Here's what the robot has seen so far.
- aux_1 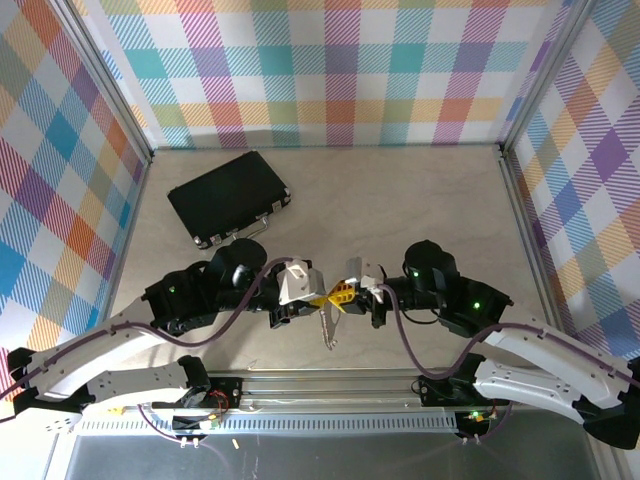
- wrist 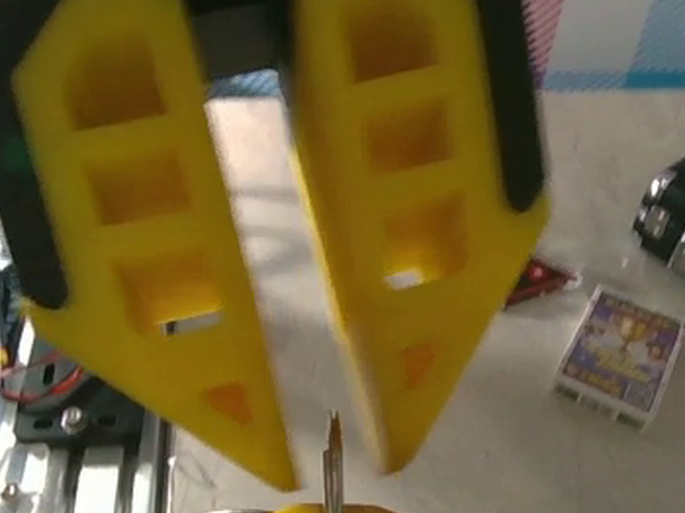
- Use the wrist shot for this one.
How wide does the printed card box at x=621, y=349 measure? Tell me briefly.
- It measures about 0.060 meters.
